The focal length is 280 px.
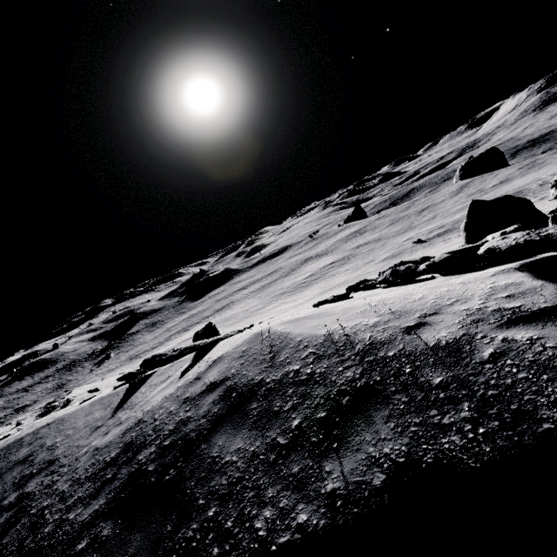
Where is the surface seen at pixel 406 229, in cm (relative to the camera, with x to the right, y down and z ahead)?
(2577, -987, 5591)

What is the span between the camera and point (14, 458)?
9.43m

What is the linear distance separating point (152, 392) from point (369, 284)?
24.6 ft

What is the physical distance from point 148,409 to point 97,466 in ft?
4.31

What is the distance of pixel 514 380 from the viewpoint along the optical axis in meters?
2.54

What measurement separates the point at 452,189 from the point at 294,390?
87.6 meters

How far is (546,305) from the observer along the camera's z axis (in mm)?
3297

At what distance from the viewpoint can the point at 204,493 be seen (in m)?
3.46

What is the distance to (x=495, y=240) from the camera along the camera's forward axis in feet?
16.0

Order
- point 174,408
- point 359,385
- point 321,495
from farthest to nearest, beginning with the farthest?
point 174,408 → point 359,385 → point 321,495

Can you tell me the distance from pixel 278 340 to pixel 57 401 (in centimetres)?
3894

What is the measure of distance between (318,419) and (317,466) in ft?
1.89

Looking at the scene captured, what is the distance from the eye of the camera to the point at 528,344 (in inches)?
108

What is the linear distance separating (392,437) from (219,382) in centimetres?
370

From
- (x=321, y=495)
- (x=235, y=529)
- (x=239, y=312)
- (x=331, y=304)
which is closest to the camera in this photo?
(x=321, y=495)

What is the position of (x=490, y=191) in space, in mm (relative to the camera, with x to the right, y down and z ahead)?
(39141, -15994, 51438)

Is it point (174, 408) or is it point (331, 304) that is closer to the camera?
point (174, 408)

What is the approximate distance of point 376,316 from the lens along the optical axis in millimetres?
4836

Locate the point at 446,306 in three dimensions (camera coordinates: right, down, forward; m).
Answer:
(2.55, 0.43, 4.21)

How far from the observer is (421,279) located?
7148 millimetres

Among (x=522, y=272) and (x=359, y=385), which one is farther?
(x=522, y=272)

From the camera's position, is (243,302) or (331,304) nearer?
(331,304)

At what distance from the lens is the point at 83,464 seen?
6188 millimetres
